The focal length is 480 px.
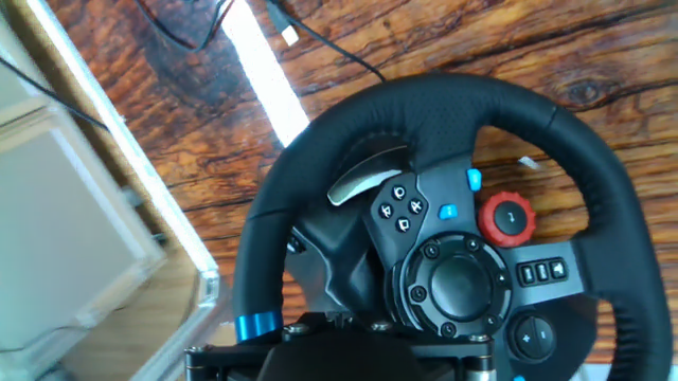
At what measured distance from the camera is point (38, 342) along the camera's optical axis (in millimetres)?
1642

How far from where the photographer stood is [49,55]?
1.852 meters

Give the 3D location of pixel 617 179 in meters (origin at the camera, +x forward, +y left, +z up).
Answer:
(0.310, -0.177, 0.012)

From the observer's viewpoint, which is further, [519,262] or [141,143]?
[141,143]

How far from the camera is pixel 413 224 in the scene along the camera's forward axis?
1.003 feet

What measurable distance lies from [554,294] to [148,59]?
0.451m

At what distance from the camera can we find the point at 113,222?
6.492 feet

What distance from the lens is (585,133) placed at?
312mm

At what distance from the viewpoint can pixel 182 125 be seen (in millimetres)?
544

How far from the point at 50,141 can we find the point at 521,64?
1.928m

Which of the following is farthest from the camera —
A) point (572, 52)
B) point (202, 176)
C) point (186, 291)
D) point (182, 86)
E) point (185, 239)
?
point (186, 291)

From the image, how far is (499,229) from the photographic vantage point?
304mm

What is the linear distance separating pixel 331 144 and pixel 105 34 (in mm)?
365

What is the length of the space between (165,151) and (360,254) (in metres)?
0.346

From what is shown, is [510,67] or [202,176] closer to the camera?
[510,67]

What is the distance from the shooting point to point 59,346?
1.693 meters

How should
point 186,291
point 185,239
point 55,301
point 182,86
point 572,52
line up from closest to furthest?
point 572,52 < point 182,86 < point 185,239 < point 55,301 < point 186,291

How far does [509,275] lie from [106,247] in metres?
1.943

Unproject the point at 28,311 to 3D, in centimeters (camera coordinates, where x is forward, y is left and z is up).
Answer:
(164.2, 108.1, -39.2)

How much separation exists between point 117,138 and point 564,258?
0.529 meters

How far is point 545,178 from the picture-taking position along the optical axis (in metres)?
0.404

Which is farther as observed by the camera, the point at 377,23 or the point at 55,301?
the point at 55,301

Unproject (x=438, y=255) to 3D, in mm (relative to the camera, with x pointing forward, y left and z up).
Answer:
(300, -59, -36)
